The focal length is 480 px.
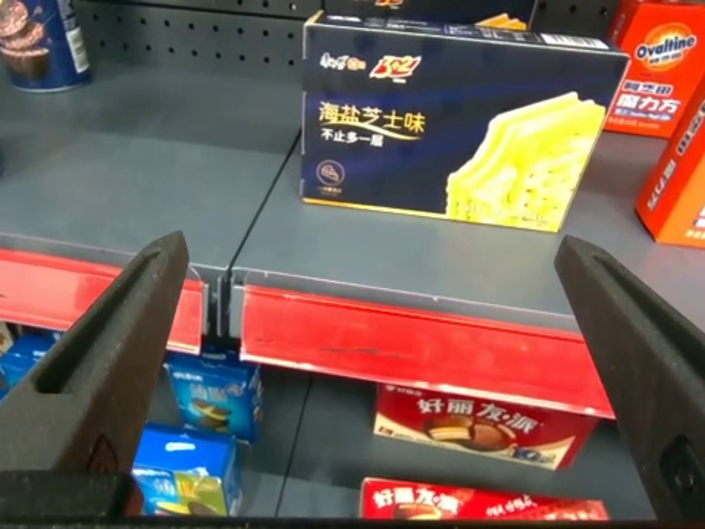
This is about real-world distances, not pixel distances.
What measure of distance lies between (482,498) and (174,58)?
56.2 centimetres

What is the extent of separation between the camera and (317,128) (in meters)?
0.300

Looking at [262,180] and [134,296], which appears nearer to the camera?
[134,296]

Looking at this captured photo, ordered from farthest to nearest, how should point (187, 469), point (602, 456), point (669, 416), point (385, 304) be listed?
point (602, 456)
point (187, 469)
point (385, 304)
point (669, 416)

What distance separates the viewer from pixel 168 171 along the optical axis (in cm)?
34.4

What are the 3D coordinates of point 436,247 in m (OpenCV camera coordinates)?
(0.052, -0.011, 0.299)

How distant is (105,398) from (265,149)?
329mm

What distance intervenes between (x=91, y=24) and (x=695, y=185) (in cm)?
54.5

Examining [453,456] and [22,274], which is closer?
[22,274]

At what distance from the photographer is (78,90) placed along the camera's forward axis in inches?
17.20

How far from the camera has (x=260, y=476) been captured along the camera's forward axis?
0.623m

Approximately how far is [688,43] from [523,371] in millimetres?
330

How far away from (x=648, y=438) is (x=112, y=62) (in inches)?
22.36

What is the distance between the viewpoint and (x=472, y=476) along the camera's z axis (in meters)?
0.642

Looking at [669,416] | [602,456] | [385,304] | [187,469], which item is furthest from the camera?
[602,456]

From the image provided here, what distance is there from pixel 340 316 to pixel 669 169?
23.3 centimetres

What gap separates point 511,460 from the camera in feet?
2.169

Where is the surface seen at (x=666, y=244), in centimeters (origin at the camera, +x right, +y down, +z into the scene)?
(20.5, -1.3, 31.7)

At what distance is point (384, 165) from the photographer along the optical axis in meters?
0.310

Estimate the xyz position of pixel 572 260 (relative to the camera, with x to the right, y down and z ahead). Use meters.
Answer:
(0.054, -0.001, 0.118)

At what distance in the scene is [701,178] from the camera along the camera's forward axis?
0.944 feet

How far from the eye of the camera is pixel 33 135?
364 mm

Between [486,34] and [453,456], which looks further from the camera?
[453,456]
